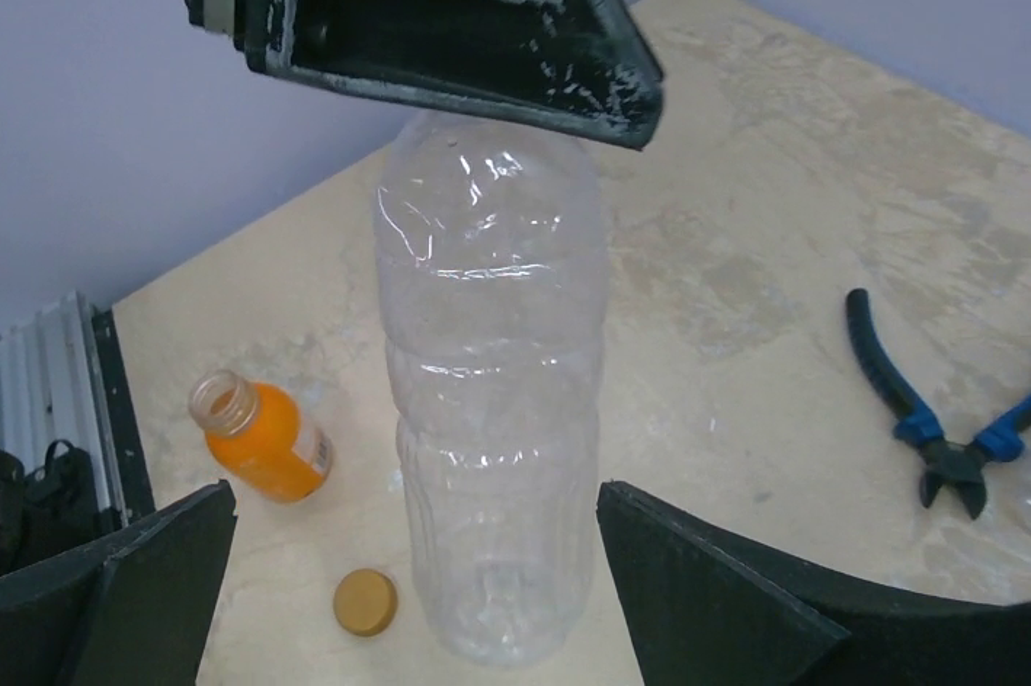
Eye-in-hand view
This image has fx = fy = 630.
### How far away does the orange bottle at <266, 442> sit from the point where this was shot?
40.4 centimetres

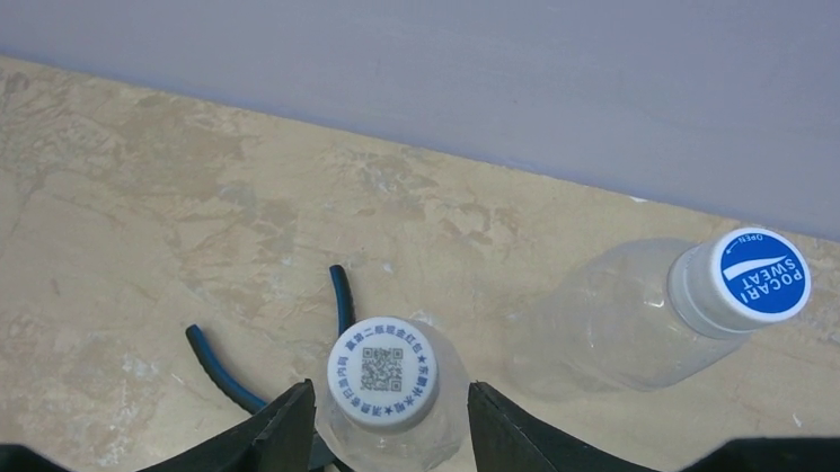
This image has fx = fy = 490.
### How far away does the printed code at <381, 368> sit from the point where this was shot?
12.6 centimetres

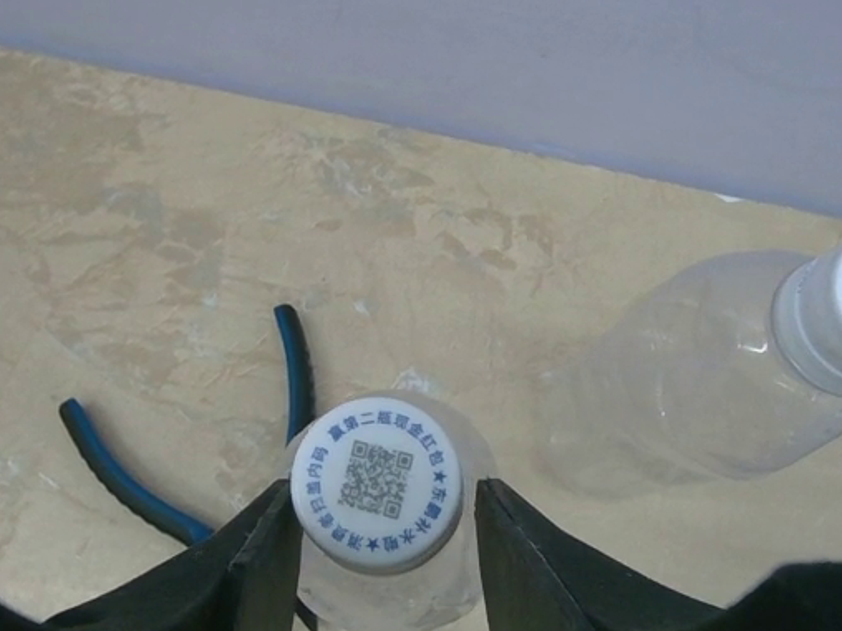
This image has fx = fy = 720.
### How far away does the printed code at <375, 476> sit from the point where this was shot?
12.3 centimetres

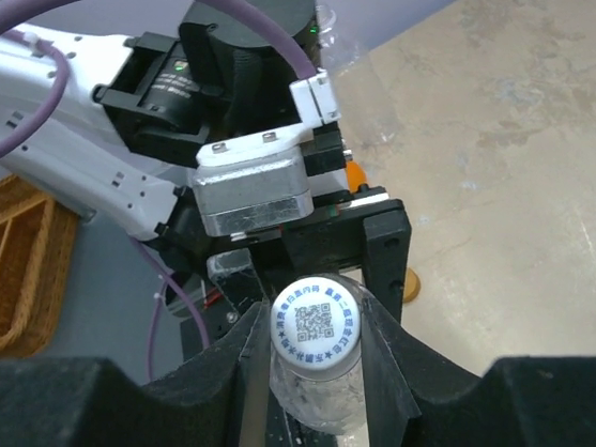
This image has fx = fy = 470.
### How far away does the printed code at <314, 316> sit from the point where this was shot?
14.1 centimetres

